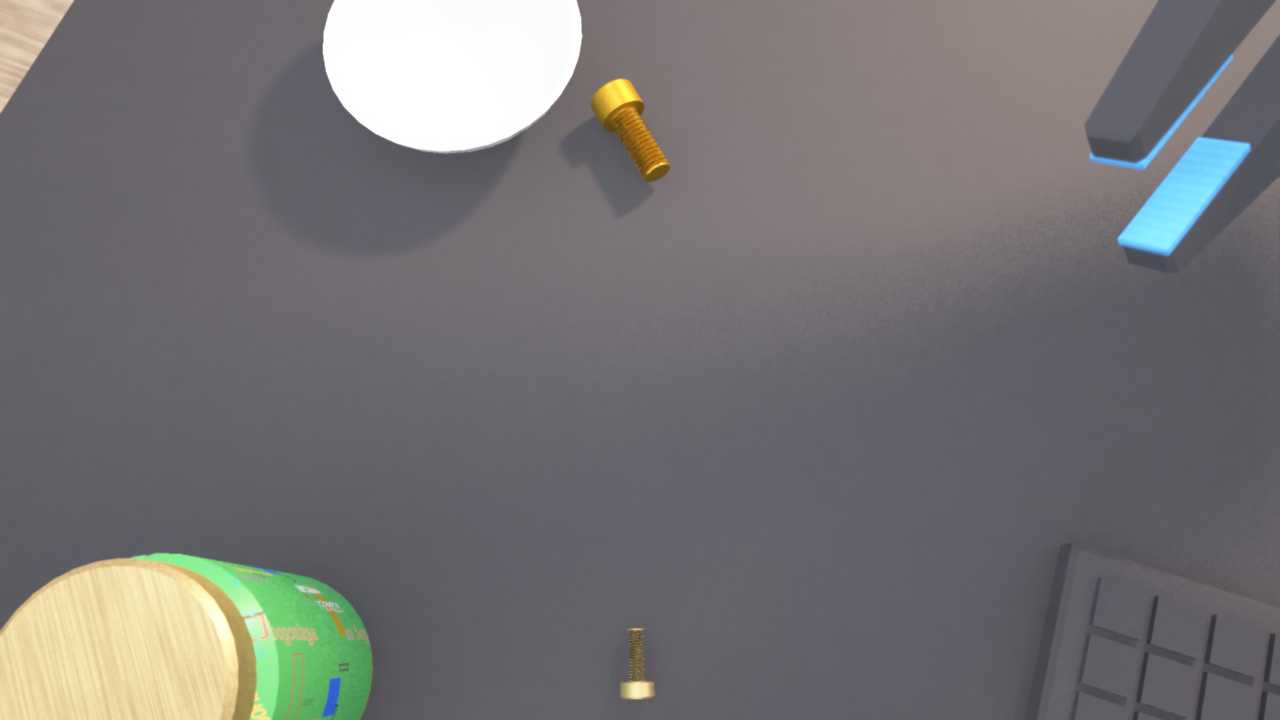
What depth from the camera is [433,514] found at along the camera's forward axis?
34.1cm

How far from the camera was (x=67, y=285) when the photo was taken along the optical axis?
14.48 inches

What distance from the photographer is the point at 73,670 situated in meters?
0.22

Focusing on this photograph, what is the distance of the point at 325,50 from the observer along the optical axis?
361 mm

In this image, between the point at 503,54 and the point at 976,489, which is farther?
the point at 503,54

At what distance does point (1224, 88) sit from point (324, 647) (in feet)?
1.31

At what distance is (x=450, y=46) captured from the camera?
0.39 meters

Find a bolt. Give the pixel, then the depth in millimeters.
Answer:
(636, 670), 316 millimeters

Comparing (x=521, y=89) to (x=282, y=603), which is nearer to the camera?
(x=282, y=603)

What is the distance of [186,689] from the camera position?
220 mm

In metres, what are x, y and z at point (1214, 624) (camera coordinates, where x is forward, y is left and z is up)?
(0.310, -0.189, -0.087)

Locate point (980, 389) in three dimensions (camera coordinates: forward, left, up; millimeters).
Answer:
(351, -127, -11)

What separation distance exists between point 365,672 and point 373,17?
0.826 ft

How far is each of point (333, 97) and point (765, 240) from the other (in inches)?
7.37

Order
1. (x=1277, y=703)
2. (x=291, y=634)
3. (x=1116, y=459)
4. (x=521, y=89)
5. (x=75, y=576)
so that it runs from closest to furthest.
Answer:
1. (x=75, y=576)
2. (x=291, y=634)
3. (x=1277, y=703)
4. (x=1116, y=459)
5. (x=521, y=89)

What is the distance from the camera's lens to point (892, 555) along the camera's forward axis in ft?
1.10

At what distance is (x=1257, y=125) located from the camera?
0.18 metres

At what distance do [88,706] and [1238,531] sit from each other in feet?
1.18
